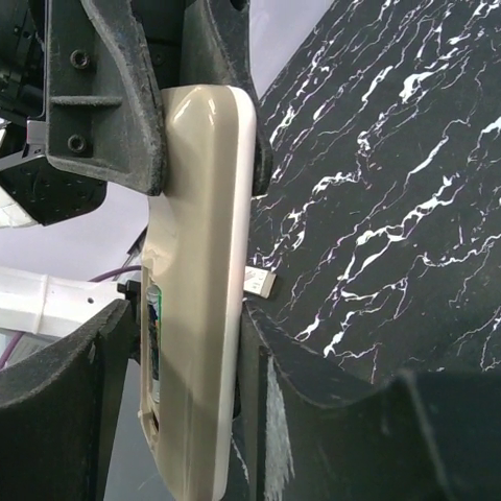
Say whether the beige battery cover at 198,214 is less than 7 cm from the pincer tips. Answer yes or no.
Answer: yes
